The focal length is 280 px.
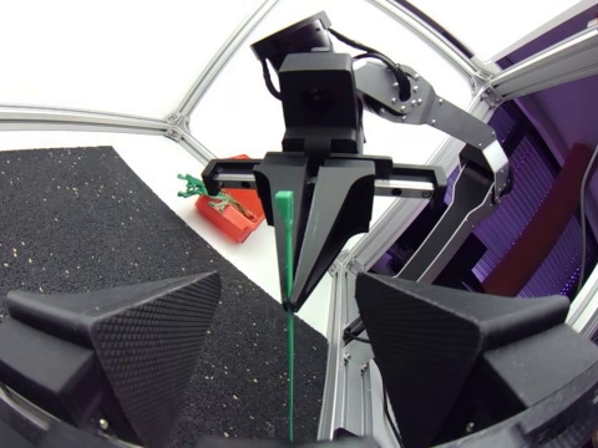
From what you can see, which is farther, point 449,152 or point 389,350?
point 449,152

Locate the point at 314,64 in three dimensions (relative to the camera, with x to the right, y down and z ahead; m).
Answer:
(0.010, -0.092, 0.144)

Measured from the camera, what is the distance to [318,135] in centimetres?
16.8

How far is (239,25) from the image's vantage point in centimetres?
71.8

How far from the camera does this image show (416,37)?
676mm

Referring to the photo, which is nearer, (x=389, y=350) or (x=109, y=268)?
(x=389, y=350)

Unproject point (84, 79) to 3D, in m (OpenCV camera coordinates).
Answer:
(-0.453, -0.298, 0.408)

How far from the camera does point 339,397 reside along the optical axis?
0.354m

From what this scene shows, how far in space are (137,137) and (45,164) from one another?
14.93 inches

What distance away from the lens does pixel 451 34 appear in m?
0.604

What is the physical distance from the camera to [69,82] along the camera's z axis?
376 mm

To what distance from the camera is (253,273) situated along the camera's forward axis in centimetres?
54.4

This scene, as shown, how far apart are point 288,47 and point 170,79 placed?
67.1 centimetres

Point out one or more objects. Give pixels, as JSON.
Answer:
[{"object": "strap", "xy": [289, 375]}]

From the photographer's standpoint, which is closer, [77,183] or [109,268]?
[109,268]

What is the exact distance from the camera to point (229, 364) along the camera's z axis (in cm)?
30.9

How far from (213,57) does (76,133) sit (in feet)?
1.659

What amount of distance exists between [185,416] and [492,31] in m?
0.925
